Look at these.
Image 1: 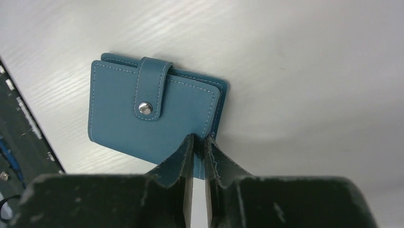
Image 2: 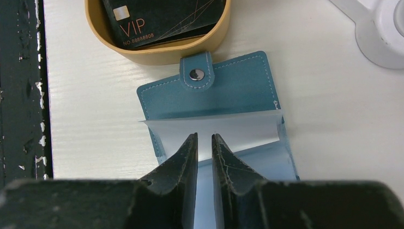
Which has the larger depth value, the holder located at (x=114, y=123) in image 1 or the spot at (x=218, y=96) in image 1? the holder located at (x=114, y=123) in image 1
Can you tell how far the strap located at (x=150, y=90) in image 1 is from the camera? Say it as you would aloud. fifteen centimetres
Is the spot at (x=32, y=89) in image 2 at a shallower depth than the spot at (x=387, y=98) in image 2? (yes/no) no
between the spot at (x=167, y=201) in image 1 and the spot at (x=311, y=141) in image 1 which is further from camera the spot at (x=311, y=141) in image 1
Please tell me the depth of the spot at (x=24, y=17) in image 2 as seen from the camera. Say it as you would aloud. twenty-two centimetres
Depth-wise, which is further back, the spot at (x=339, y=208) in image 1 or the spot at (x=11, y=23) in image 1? the spot at (x=11, y=23) in image 1
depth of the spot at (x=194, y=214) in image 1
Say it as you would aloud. eighteen centimetres
